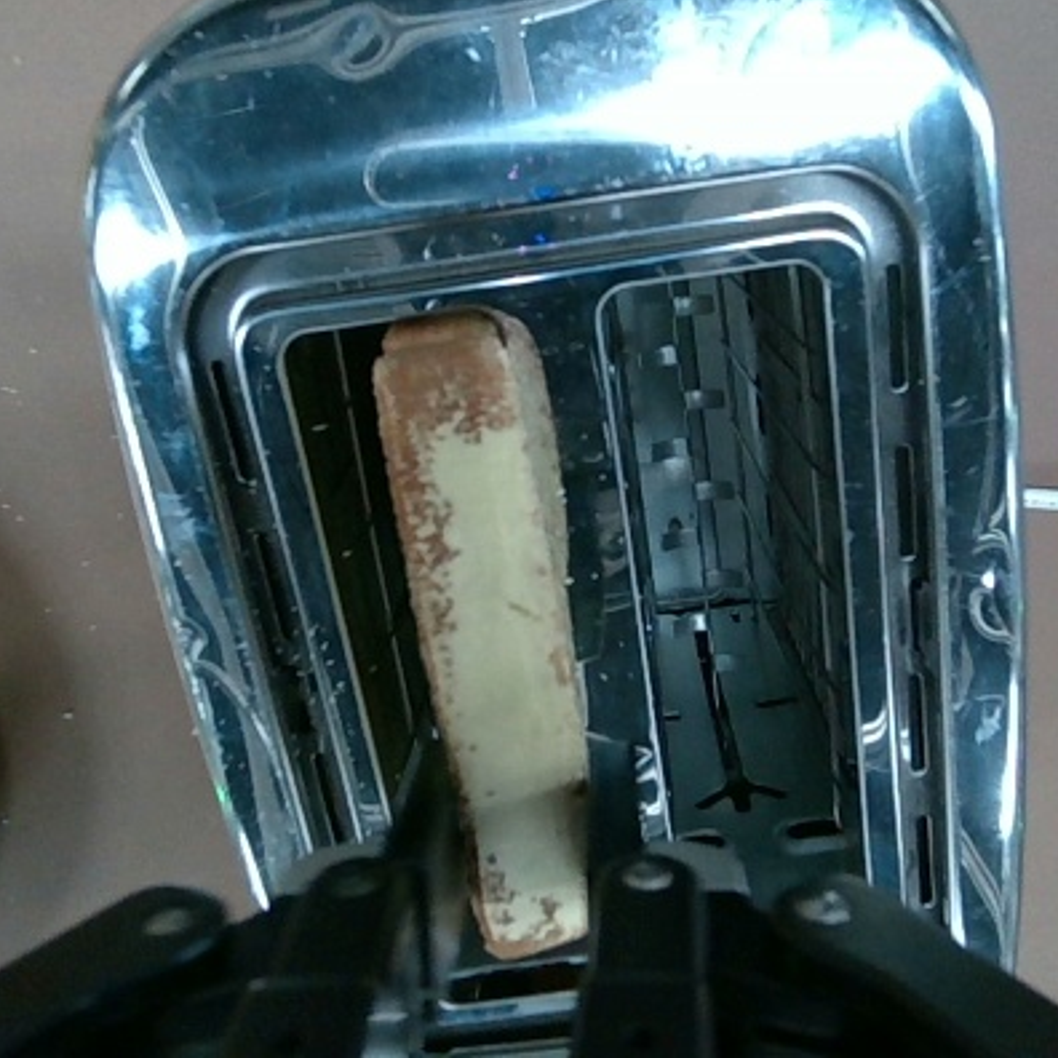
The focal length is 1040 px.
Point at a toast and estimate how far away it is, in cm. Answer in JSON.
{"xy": [484, 581], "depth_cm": 14.6}
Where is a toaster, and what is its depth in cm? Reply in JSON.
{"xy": [538, 97], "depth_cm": 15.4}
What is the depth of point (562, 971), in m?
0.208
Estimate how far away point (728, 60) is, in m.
0.153
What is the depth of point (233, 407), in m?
0.170
